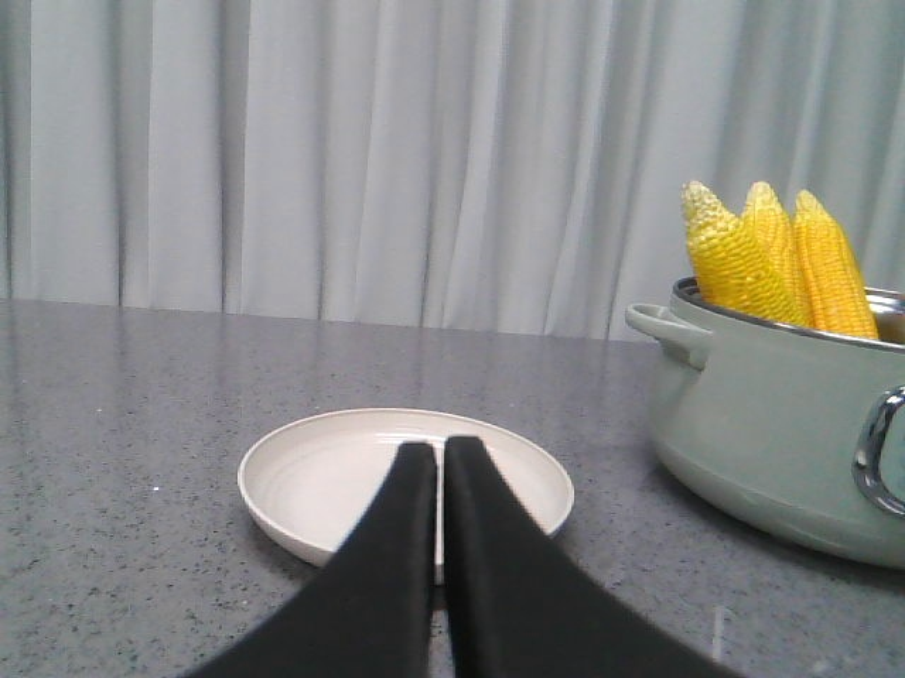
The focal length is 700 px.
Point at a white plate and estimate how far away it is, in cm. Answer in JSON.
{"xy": [308, 479], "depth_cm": 42.1}
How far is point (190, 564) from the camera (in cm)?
35.2
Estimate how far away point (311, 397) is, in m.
0.595
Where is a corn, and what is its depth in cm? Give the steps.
Pixel: (827, 262)
Edges: (803, 273), (856, 260)
Size in pixels = sqrt((856 - 803)^2 + (273 - 260)^2) = 55 px
Actual size: about 3.9 cm
Distance = focal length * actual size / size in pixels = 700 * 3.9 / 55 = 49.6 cm
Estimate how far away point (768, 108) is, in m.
0.847
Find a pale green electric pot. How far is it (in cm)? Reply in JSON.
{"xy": [774, 420], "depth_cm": 39.2}
